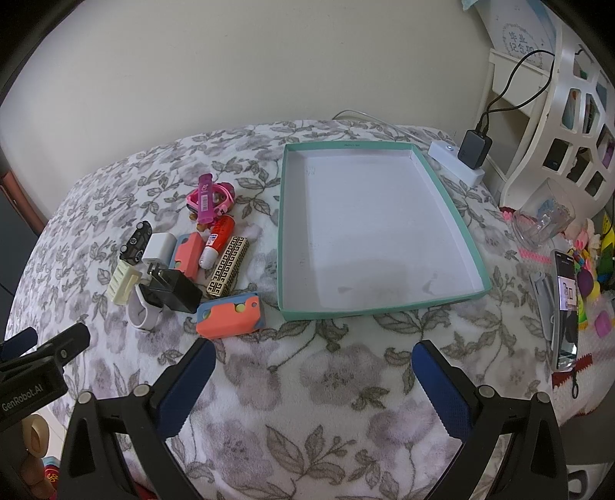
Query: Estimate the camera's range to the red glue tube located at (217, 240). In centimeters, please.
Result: 27.4cm
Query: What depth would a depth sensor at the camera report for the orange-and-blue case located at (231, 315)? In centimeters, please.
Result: 21.8cm
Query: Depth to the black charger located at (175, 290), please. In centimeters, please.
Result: 20.7cm
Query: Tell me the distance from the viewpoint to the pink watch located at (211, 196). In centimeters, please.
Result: 27.6cm
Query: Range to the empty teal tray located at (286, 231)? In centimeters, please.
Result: 29.3cm
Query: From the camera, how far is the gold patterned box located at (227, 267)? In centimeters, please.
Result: 25.5cm
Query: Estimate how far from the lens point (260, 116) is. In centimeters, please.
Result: 49.0cm
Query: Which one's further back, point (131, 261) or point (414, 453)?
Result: Point (131, 261)
